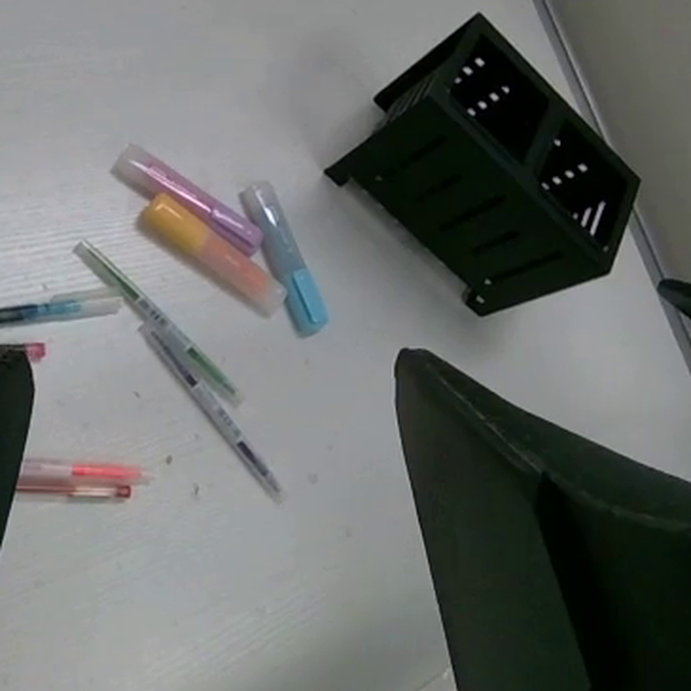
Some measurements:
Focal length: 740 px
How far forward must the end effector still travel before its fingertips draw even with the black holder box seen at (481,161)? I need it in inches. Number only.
11.9
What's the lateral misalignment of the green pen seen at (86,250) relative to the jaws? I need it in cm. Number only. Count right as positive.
-9.4
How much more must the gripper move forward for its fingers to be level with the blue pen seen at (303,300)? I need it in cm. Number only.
24.6
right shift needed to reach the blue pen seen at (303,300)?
yep
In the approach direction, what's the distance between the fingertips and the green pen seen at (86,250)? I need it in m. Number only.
0.240
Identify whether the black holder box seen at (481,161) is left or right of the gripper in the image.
right
